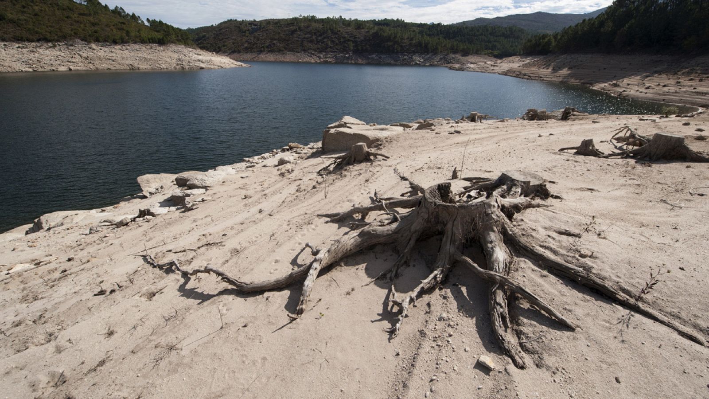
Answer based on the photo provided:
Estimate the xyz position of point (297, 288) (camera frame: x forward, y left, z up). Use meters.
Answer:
(5.72, 1.00, -1.56)

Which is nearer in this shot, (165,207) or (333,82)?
(165,207)

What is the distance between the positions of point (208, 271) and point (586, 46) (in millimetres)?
88785

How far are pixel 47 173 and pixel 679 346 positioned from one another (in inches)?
1001

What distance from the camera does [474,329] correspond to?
14.1ft

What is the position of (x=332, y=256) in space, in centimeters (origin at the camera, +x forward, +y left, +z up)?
(581, 39, -101)

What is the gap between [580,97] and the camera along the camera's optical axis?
4275 centimetres

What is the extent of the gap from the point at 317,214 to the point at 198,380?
15.6 feet

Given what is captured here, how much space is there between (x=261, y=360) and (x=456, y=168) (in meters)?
7.96

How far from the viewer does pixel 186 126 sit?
28531mm

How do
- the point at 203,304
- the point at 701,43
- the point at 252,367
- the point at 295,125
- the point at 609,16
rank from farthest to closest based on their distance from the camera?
the point at 609,16, the point at 701,43, the point at 295,125, the point at 203,304, the point at 252,367

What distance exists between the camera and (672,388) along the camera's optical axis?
3277 mm

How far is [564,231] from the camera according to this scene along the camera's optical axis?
5648 millimetres

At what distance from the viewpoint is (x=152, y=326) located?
541cm

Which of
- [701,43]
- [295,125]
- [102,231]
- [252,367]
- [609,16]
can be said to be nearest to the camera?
[252,367]

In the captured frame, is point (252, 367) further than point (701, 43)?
No

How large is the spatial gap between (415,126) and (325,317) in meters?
18.6

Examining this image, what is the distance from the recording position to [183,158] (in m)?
21.2

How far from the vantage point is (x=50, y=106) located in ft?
113

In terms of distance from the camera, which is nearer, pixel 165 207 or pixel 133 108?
pixel 165 207

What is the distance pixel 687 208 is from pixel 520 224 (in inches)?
142

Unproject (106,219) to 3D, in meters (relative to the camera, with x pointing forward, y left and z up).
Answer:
(11.98, 9.12, -0.74)

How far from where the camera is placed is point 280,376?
4.16 metres
